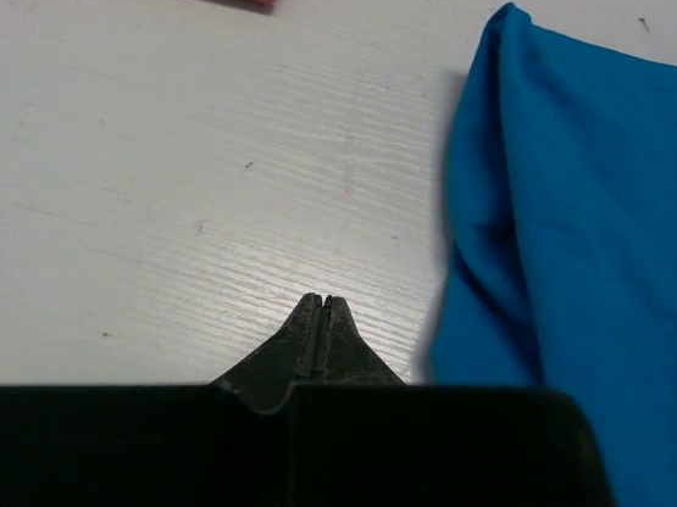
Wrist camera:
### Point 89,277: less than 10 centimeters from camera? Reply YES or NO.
NO

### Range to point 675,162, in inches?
8.4 inches

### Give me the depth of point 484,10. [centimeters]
24.6 centimeters

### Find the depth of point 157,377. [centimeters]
17.2 centimeters

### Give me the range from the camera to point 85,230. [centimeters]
18.4 centimeters

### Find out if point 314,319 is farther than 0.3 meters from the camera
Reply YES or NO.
NO

